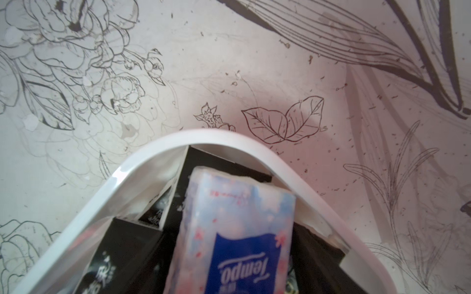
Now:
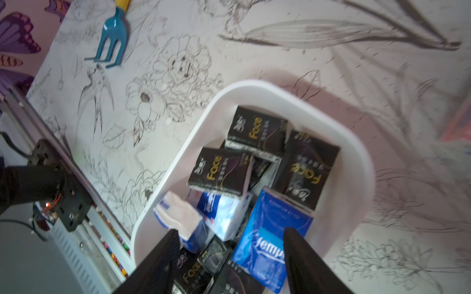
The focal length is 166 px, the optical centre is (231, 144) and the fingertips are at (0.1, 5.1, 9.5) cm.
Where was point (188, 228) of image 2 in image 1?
out of view
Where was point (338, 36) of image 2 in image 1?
[361, 51]
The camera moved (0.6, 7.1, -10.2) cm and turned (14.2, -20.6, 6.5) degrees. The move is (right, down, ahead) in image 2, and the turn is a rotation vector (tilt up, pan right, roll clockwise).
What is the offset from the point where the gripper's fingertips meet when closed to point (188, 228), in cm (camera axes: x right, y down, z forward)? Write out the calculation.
Same point in image 1: out of view, so can't triangulate
Depth by eye: about 17.2 cm
Right of the camera: about -4.5 cm
Down from the camera: about 8.1 cm
Offset = (right, down, depth) - fingertips = (-4.5, 8.1, 17.2) - (0.1, 5.1, 9.5) = (-4.6, 3.0, 7.7) cm
Between the fingers? no
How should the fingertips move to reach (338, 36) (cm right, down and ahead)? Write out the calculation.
Same point in image 1: (361, 51)
Lens distortion: small
Corrected for the turn = (361, 51) rotated by (-14.2, 20.6, -6.5) degrees = (452, 51)
Disparity in x = 452 - 338 = 114 px
Pixels from centre = 452 - 231 = 221 px
Depth = (focal length * move right - pixels from centre * move ahead) / disparity = (166 * 0.6 - 221 * (-10.2)) / 114 = (99.6 - (-2254.2)) / 114 = 2353.8 / 114 = 20.6 cm
Right of the camera: about 13.3 cm
Down from the camera: about -12.5 cm
Offset = (right, down, depth) - fingertips = (13.3, -12.5, 20.6) - (0.1, 5.1, 9.5) = (13.2, -17.6, 11.1) cm
Between the fingers? no
